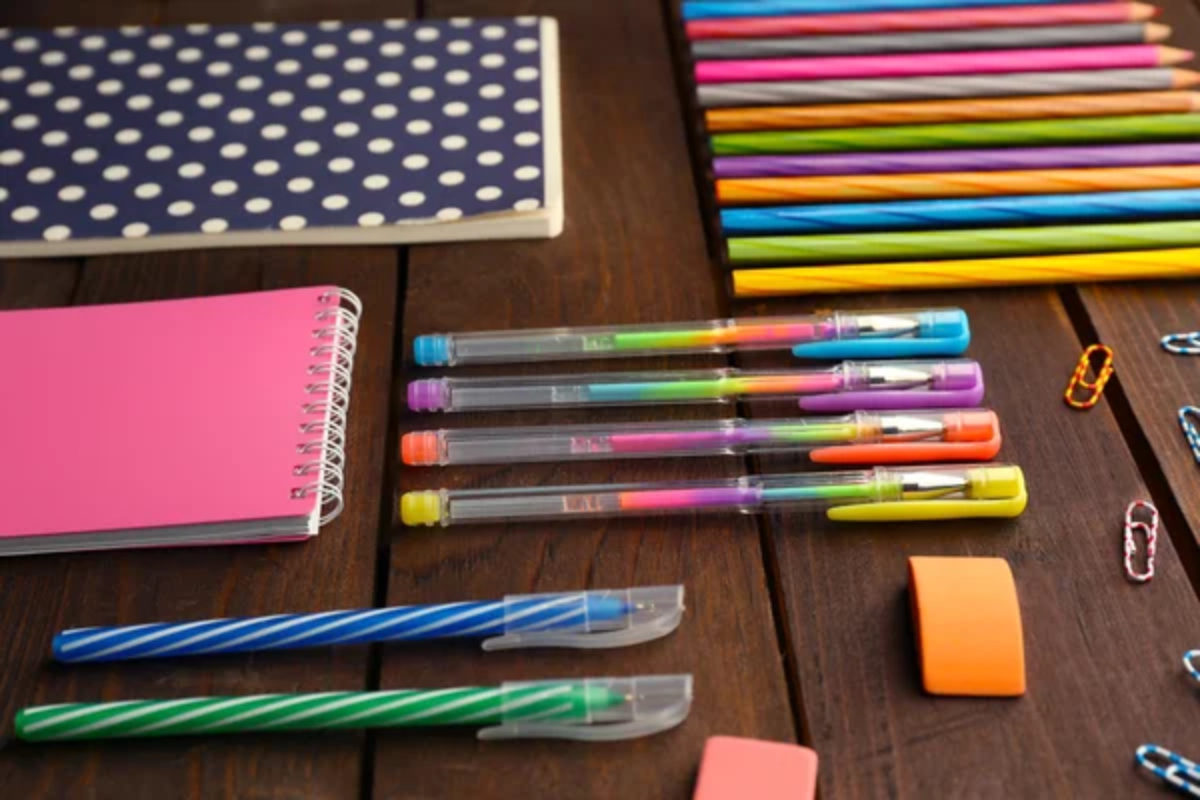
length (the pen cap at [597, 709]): 5.0 cm.
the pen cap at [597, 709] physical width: 1.5 cm.
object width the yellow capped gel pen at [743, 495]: 0.9 cm.
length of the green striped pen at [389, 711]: 15.7 cm.
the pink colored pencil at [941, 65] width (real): 0.6 cm.
